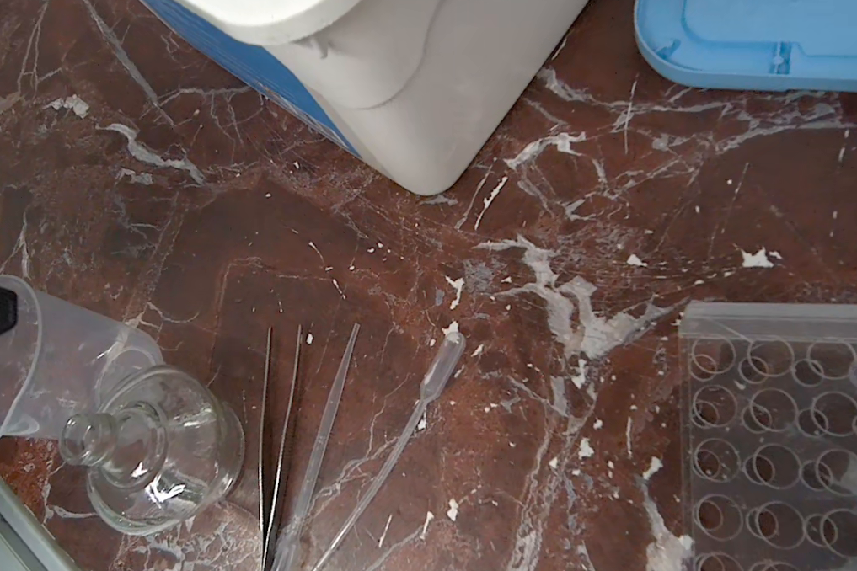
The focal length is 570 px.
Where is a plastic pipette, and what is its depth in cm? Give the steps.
Pixel: (433, 383)
Endpoints: (336, 548), (460, 334)
Apparent span = sqrt((460 - 336)^2 + (548 - 334)^2) = 247 px
Actual span ≈ 11.9 cm
Depth = focal length * actual span / apparent span = 570 * 11.9 / 247 = 27.5 cm
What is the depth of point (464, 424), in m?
0.283
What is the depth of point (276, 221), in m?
0.360
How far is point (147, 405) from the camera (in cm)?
28.4
